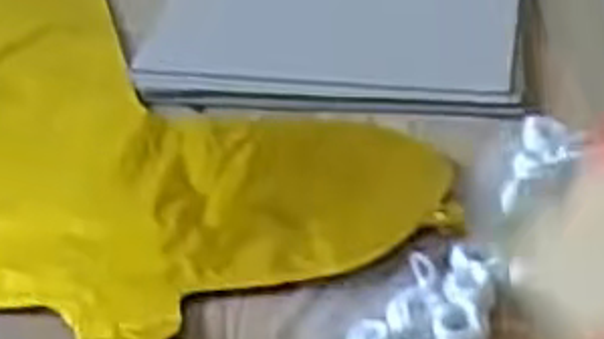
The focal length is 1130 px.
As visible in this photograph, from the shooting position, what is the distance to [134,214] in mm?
519

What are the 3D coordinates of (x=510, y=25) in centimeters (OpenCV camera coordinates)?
(11.1, -7.7, 60.6)

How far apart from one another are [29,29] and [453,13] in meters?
0.24

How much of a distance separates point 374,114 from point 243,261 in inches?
4.72

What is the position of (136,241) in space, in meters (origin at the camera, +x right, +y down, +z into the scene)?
(-0.073, 0.032, 0.505)

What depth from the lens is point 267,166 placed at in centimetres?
53.9

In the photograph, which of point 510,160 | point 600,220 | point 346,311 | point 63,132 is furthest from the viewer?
point 63,132

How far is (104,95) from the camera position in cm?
59.7

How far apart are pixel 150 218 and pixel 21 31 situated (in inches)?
7.81

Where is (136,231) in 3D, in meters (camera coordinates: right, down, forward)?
(-0.074, 0.028, 0.511)

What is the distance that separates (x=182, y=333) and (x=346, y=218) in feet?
0.31

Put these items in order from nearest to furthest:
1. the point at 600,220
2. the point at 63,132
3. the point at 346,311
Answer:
the point at 600,220
the point at 346,311
the point at 63,132

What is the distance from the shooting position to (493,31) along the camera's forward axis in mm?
604

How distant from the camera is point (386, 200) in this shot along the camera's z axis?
1.673ft

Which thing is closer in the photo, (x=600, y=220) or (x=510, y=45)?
(x=600, y=220)

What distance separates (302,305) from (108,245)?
0.10 m

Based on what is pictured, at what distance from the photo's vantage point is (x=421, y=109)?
0.56m

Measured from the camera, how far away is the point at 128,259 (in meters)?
0.49

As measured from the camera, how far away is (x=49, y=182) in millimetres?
543

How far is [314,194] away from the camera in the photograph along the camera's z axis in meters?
0.52

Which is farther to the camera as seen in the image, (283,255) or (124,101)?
(124,101)

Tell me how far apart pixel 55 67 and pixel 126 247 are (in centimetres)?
16.3

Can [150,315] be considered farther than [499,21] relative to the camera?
No
